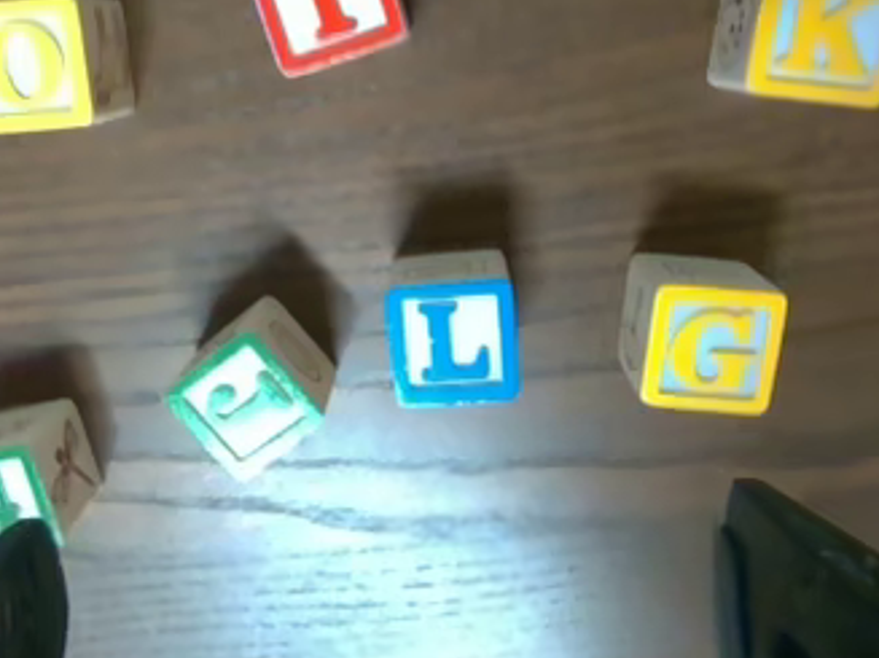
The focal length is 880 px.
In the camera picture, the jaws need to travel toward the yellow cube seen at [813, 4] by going up.
